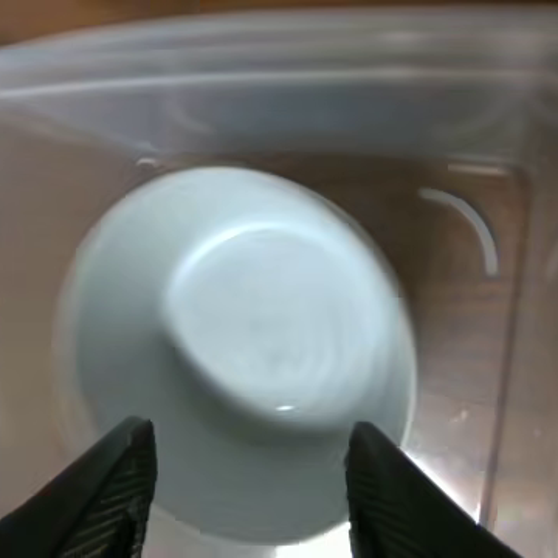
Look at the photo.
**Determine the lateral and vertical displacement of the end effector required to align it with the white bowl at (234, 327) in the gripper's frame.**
Left: 0.2 inches, down: 1.0 inches

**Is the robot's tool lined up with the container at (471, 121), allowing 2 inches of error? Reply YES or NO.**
NO

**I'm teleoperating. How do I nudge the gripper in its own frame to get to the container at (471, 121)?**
Right: 3.1 inches, up: 1.9 inches, forward: 4.4 inches

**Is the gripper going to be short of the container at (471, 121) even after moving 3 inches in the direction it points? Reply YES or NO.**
YES

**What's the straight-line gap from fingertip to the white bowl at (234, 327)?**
Approx. 3.8 inches

